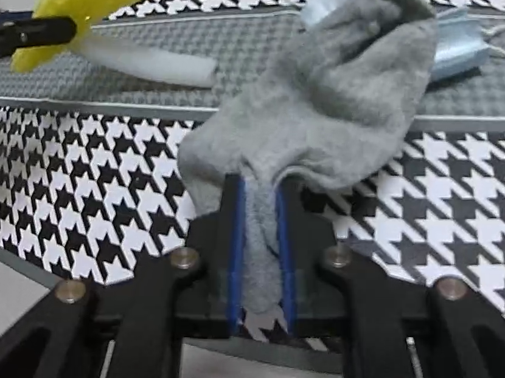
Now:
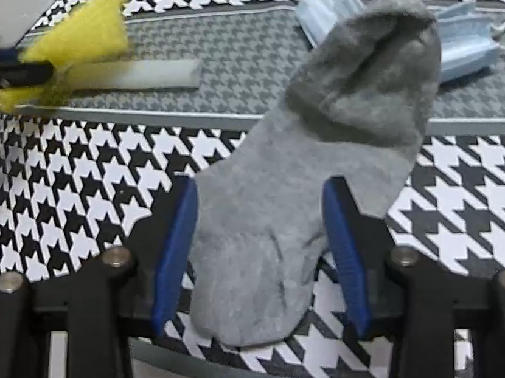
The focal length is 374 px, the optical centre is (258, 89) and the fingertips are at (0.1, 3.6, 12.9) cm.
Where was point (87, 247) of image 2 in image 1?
[104, 229]
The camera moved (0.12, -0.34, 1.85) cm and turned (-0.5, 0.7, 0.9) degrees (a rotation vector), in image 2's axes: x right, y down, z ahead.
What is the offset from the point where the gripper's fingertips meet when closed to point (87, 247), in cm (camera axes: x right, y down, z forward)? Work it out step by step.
Match in image 1: (104, 229)
Lens distortion: too large to triangulate
Depth by eye ~ 16.1 cm
Right of the camera ~ -8.6 cm
Down from the camera ~ 7.9 cm
From the fingertips = (right, down, depth) - fingertips = (-8.6, 7.9, 16.1) - (0.1, 3.6, 12.9) = (-8.7, 4.3, 3.2) cm
Between the fingers? no
